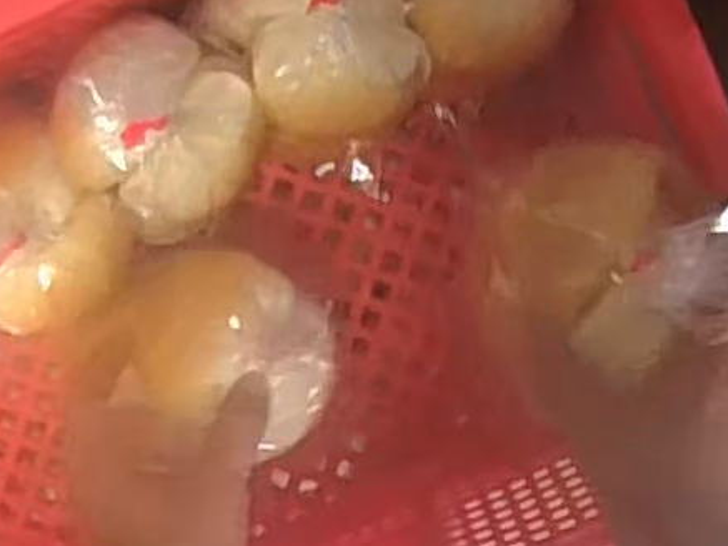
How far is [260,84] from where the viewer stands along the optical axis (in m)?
0.57

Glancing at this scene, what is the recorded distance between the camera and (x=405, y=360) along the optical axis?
723 mm

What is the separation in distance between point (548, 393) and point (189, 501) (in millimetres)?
188

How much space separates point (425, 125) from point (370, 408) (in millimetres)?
177

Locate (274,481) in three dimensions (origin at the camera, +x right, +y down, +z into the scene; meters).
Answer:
(-0.056, 0.131, 0.729)

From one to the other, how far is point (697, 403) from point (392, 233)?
0.997 feet

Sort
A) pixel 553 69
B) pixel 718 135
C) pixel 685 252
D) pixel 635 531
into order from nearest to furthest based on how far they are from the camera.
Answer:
pixel 685 252 → pixel 635 531 → pixel 718 135 → pixel 553 69

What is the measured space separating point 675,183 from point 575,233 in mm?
45

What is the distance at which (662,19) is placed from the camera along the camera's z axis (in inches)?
20.46

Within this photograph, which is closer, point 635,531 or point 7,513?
point 635,531

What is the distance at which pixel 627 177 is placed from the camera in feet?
1.53

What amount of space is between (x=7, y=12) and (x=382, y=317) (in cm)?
29.2

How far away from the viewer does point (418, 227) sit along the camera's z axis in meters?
0.72

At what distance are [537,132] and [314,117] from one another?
0.20 metres

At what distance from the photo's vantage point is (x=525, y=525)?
61.6cm

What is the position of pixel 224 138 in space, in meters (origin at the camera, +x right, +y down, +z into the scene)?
(-0.068, -0.065, 0.568)

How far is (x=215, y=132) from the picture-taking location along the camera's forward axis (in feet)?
1.86

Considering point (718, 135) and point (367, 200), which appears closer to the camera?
point (718, 135)

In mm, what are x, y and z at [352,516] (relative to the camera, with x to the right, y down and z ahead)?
(-7, 150, 717)

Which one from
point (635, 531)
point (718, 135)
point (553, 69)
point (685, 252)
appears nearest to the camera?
point (685, 252)

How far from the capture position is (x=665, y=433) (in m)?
0.45

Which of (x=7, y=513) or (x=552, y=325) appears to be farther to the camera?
(x=7, y=513)

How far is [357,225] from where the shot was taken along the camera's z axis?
0.71 metres
